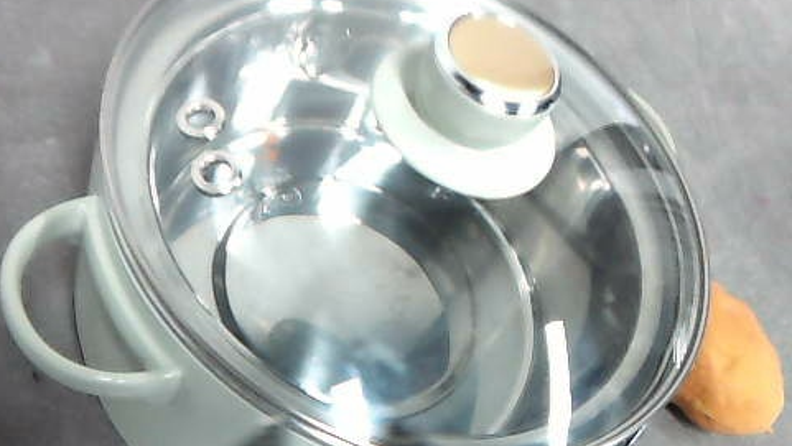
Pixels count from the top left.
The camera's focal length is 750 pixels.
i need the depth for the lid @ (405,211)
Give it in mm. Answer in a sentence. Seen from the camera, the lid @ (405,211) lies at a depth of 405 millimeters.
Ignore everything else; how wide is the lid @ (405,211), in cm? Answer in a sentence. The estimated width of the lid @ (405,211) is 23.3 centimeters.
